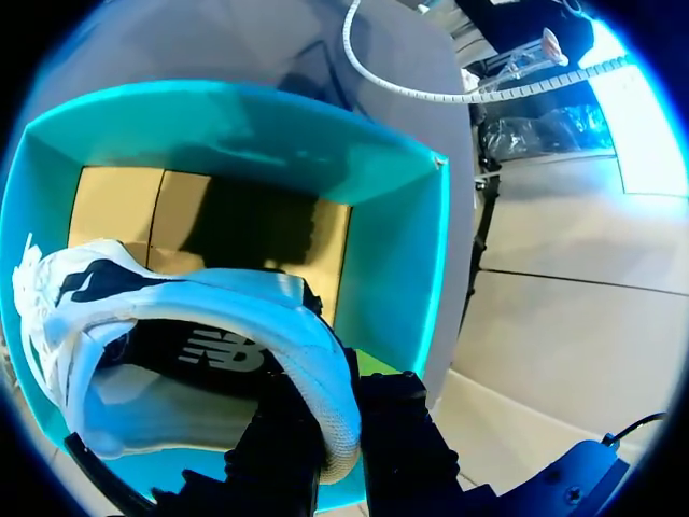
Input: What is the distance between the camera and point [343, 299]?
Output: 23.6 cm
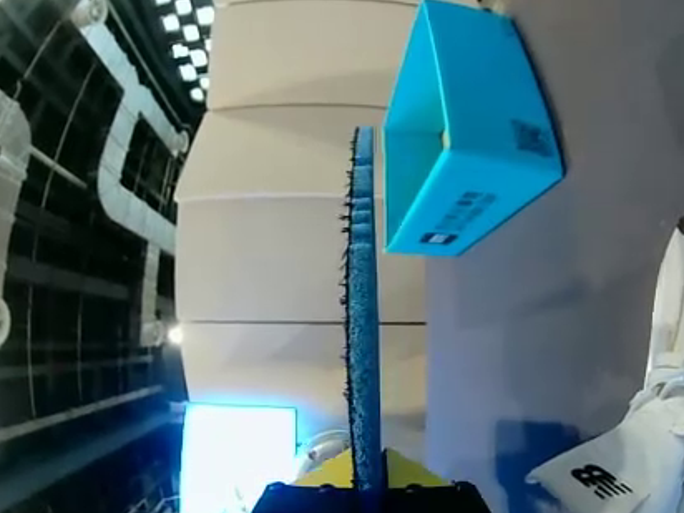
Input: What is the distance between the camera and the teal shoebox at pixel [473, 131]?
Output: 32.6 cm
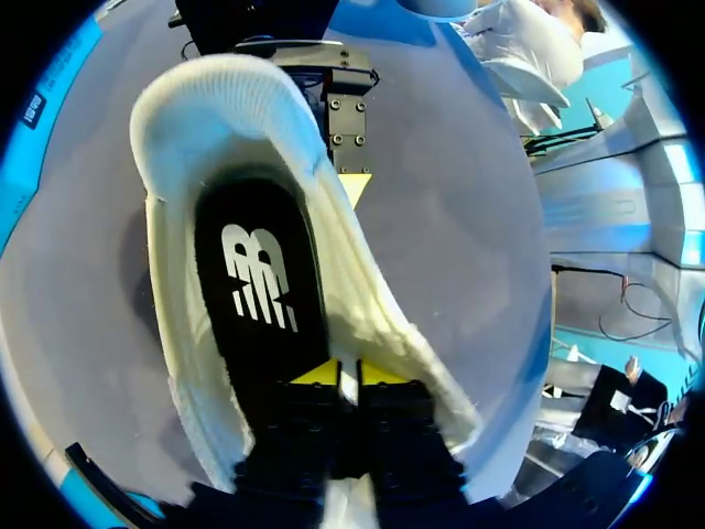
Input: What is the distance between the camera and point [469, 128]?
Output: 19.6 cm
